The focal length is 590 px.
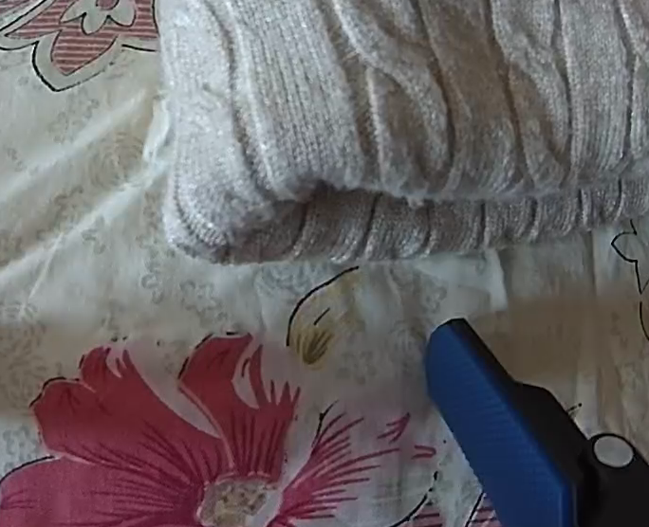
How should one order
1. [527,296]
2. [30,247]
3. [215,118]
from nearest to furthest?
[215,118]
[30,247]
[527,296]

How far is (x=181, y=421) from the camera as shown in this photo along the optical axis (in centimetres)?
10.2

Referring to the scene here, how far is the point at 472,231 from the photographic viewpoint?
11.4 cm

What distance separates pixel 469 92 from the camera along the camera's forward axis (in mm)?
80

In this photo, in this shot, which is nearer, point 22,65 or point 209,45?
point 209,45

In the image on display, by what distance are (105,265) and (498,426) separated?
0.077 meters

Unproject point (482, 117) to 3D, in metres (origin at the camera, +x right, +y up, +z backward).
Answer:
(0.024, 0.020, -0.081)

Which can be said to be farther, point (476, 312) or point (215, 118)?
point (476, 312)

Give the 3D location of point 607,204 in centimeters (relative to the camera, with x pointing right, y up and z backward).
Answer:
(6.7, 1.1, -12.4)

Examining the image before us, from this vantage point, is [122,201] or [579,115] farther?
[122,201]

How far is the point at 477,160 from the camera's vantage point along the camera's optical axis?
0.272 feet

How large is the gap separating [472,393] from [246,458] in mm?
42

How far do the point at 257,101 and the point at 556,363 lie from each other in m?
0.091

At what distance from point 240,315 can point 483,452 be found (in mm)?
52

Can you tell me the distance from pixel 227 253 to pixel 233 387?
30 mm

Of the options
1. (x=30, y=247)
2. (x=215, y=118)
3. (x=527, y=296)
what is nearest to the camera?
(x=215, y=118)

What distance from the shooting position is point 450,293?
0.401ft

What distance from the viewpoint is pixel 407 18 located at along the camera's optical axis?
76 millimetres

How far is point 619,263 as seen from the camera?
0.447 ft

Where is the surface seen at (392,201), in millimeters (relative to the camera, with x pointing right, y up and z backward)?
(12, 10, -99)

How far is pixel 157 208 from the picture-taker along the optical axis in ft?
0.365

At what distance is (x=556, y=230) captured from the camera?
12.4 cm

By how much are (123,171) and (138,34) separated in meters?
0.035
